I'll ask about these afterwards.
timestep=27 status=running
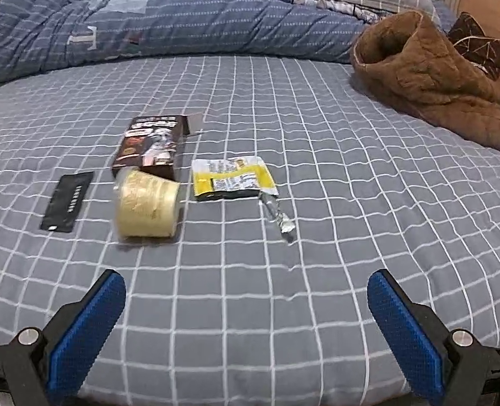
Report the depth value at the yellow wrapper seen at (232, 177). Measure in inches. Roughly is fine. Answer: 17 in.
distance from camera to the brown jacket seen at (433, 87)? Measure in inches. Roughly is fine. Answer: 22 in.
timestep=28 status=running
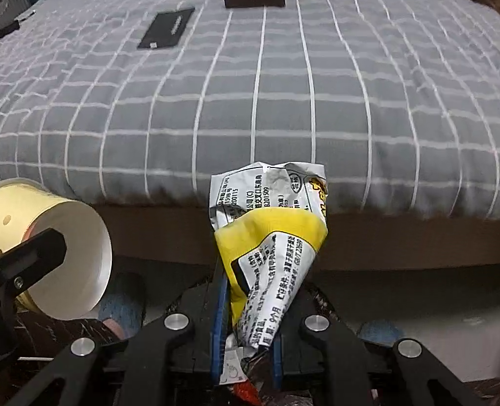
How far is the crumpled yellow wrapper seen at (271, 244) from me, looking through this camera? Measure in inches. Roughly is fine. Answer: 4 in.
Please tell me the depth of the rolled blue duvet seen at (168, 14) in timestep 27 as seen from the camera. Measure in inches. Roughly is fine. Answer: 31 in.
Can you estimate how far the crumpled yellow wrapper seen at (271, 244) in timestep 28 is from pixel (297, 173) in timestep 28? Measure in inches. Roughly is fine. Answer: 1 in.
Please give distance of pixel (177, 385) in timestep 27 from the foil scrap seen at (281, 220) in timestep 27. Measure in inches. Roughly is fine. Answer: 9 in.
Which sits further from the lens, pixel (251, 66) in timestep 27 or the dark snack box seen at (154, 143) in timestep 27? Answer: Pixel (251, 66) in timestep 27.
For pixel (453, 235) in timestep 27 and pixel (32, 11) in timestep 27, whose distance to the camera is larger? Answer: Pixel (32, 11) in timestep 27.
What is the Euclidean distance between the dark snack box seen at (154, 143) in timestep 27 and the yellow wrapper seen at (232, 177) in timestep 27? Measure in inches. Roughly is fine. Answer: 5 in.
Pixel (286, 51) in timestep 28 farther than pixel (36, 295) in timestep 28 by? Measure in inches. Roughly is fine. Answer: 7 in.
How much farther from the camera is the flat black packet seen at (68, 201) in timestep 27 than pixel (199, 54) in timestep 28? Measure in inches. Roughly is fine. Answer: 3 in.
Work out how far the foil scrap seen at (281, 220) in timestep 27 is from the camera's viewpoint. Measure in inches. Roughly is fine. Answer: 15 in.
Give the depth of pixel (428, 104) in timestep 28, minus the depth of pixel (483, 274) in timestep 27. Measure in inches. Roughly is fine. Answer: -2 in.
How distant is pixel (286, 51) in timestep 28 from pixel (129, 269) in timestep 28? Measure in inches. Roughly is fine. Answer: 26 in.
